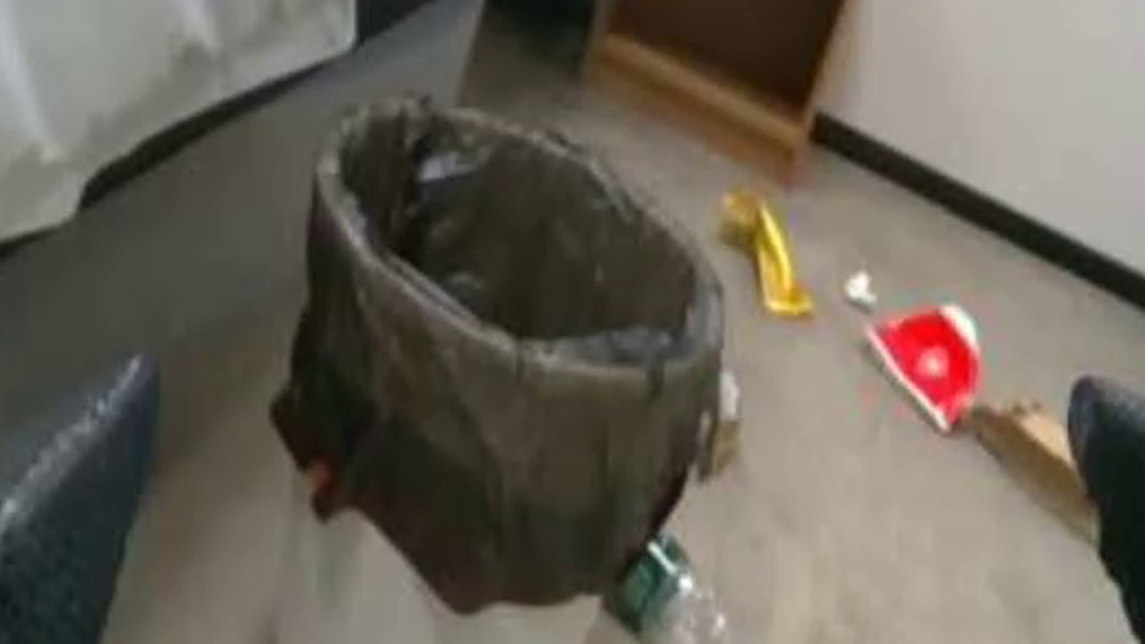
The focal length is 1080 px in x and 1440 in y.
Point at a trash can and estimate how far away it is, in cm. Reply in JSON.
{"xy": [493, 412], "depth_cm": 53.0}
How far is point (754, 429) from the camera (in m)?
1.151
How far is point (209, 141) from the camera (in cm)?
81.9
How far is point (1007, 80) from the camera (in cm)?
192.4
